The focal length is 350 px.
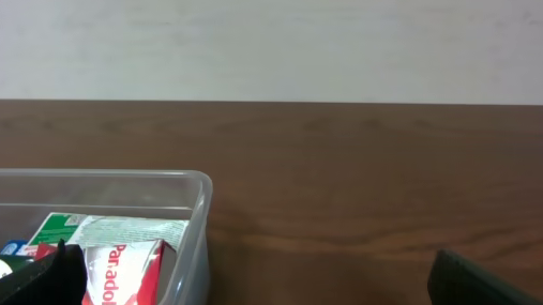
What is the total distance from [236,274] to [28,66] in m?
0.59

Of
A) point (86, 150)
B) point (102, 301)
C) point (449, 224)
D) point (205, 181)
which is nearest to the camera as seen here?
point (102, 301)

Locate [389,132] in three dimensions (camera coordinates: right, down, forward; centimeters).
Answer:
(17.2, -3.0, 51.6)

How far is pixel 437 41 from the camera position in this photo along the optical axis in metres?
0.54

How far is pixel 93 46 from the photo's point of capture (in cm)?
58.7

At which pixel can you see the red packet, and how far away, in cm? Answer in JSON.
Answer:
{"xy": [121, 272], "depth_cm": 19.9}

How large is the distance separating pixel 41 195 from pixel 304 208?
0.817 ft

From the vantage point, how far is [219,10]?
0.54m

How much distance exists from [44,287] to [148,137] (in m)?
0.46

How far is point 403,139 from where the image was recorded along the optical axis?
1.627 ft

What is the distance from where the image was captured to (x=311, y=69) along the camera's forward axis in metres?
0.57

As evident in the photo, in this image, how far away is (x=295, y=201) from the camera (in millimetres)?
383

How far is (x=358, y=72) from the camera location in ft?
1.88

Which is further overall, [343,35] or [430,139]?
[343,35]

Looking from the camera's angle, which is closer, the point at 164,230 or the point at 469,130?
the point at 164,230

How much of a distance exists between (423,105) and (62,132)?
23.37 inches

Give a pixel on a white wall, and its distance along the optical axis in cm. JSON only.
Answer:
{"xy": [260, 21], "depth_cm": 53.9}

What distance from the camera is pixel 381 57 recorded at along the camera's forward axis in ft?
1.83

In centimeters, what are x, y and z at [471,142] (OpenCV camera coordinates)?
(27.3, -1.3, 48.3)
